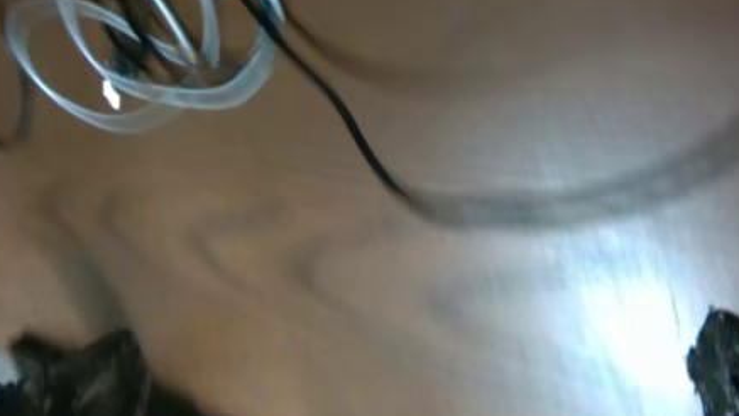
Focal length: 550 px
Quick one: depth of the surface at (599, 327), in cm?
24.2

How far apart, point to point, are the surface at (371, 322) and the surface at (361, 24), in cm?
16.7

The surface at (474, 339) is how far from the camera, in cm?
28.5

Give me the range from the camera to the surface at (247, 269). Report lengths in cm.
37.2

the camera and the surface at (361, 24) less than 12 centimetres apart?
no

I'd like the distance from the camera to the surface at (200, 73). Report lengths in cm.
33.1

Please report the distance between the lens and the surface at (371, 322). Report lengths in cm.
32.3

